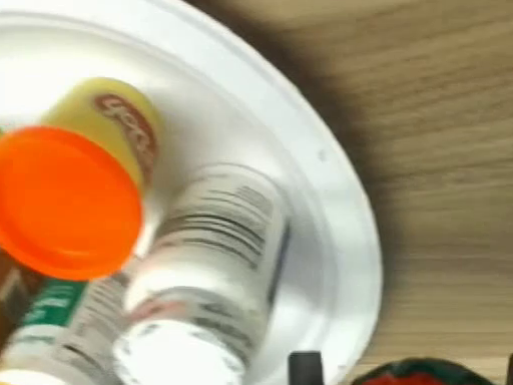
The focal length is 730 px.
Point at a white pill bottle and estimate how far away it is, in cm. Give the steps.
Position in the image: (198, 295)
Opposite edges: (143, 261), (269, 312)
Apparent size = sqrt((269 - 143)**2 + (312 - 261)**2) = 136 px
Physical size ~ 4.3 cm
Distance = focal length * physical size / apparent size = 730 * 4.3 / 136 = 23.1 cm
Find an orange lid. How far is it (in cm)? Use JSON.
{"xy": [56, 195], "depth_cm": 21.7}
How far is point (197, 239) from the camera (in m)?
0.234
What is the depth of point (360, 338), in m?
0.289
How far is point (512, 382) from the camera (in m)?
0.166
